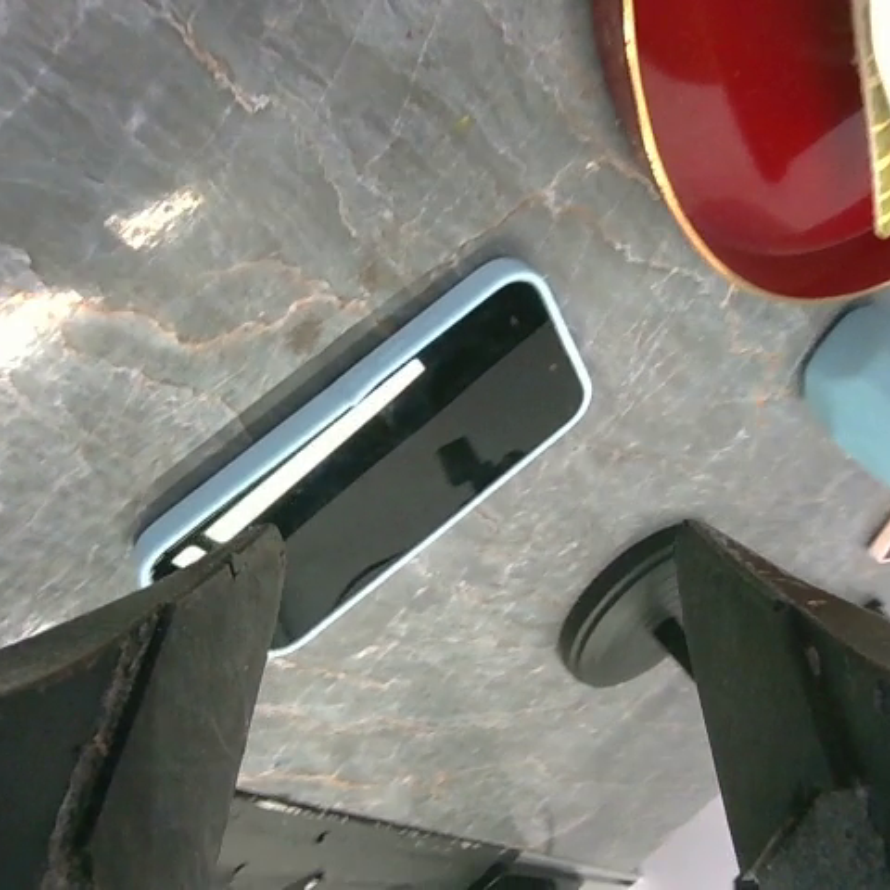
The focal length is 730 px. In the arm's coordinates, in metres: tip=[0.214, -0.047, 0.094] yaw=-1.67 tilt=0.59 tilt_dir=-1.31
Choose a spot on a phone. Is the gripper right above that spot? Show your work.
Phone: pixel (444, 412)
Where the gripper would land: (316, 350)
Gap right in the picture ≈ 0.035 m
Gap up in the picture ≈ -0.031 m
Picture right, in the arm's axes = (cos(yaw), sin(yaw)) = (cos(-1.67), sin(-1.67)) = (-0.099, -0.995)
Picture up, in the arm's axes = (-sin(yaw), cos(yaw)) = (0.995, -0.099)
Move = gap right × picture right + gap up × picture up = 0.035 × (-0.099, -0.995) + (-0.031) × (0.995, -0.099) = (-0.034, -0.032) m
Target = tip + move = (0.214, -0.047) + (-0.034, -0.032) = (0.180, -0.079) m
Distance to move = √((-0.034)² + (-0.032)²) = 0.047 m
Lined up (within 0.02 m)? 0.047 ≥ 0.02, so no
